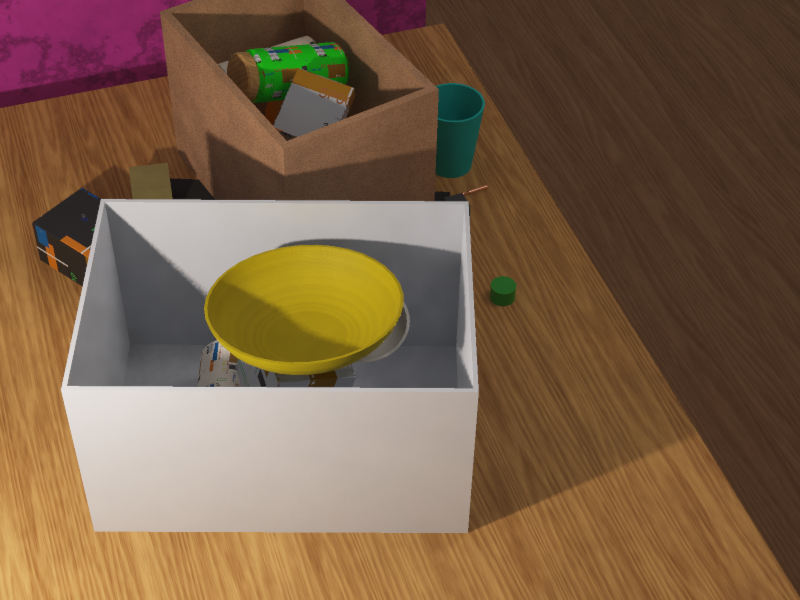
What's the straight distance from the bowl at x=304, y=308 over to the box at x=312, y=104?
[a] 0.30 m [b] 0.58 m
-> [a]
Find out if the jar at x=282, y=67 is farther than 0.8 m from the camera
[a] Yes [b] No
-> [a]
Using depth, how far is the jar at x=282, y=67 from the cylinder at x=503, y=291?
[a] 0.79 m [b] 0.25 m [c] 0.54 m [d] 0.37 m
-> [d]
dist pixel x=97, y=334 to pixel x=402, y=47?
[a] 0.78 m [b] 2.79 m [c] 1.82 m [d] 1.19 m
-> [a]
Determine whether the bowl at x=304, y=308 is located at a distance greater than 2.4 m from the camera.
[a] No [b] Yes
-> [a]
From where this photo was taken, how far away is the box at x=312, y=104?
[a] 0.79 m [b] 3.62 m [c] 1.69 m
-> [c]
